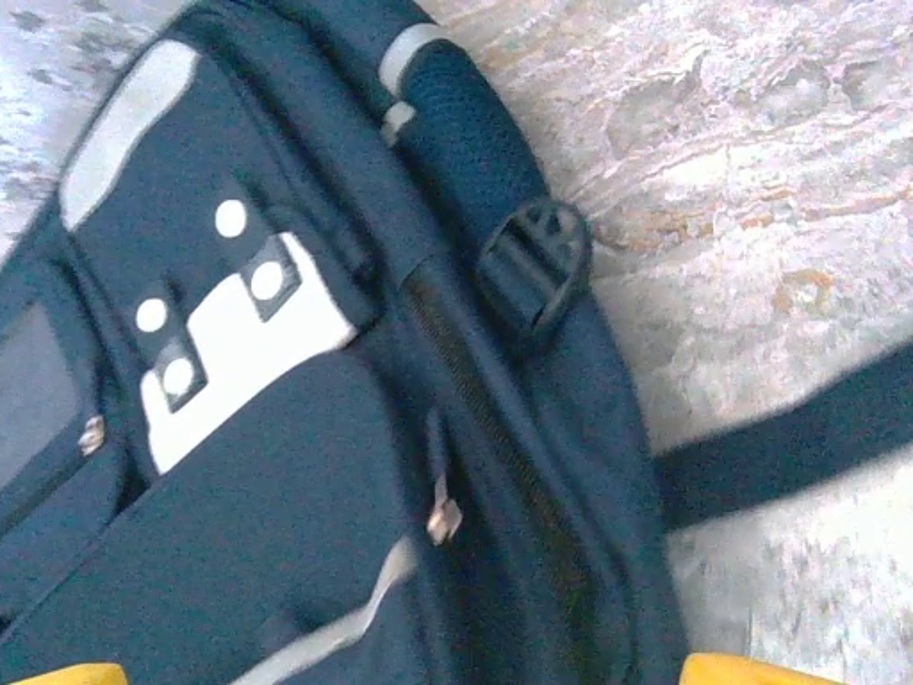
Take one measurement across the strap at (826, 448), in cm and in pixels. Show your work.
Actual size ≈ 2.1 cm
Opposite edges: (806, 402), (838, 474)
Size in the image = sqrt((838 - 806)^2 + (474 - 402)^2) = 79 px
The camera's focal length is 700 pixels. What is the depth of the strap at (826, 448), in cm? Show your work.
Depth = focal length * actual size / size in the image = 700 * 2.1 / 79 = 18.6 cm
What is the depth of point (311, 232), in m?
0.250
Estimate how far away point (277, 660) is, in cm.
19.4
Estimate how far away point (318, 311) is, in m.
0.247
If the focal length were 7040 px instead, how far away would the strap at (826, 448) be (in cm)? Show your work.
Depth = focal length * actual size / size in the image = 7040 * 2.1 / 79 = 187.1 cm
